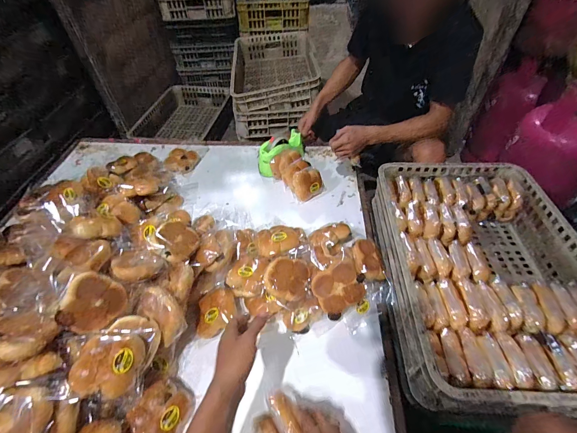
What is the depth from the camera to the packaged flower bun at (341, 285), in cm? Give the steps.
Opposite edges: (318, 271), (341, 315)
Real size parallel to the image plane ~ 12.2 cm
Size in pixels = sqrt((341 - 318)**2 + (315 - 271)**2) = 50 px
Focal length ~ 290 px
Depth = focal length * real size / size in pixels = 290 * 12.2 / 50 = 70.8 cm
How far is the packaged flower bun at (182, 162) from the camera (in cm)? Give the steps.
Opposite edges: (163, 161), (199, 161)
Real size parallel to the image plane ~ 14.1 cm
Size in pixels = 199 - 163 = 36 px
Depth = focal length * real size / size in pixels = 290 * 14.1 / 36 = 113.6 cm
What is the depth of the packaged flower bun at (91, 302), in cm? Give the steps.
Opposite edges: (59, 303), (128, 303)
Real size parallel to the image plane ~ 14.1 cm
Size in pixels = 128 - 59 = 69 px
Depth = focal length * real size / size in pixels = 290 * 14.1 / 69 = 59.3 cm
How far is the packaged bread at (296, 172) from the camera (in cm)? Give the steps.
Opposite edges: (275, 155), (317, 194)
Real size parallel to the image plane ~ 20.5 cm
Size in pixels = sqrt((317 - 275)**2 + (194 - 155)**2) = 57 px
Depth = focal length * real size / size in pixels = 290 * 20.5 / 57 = 104.3 cm
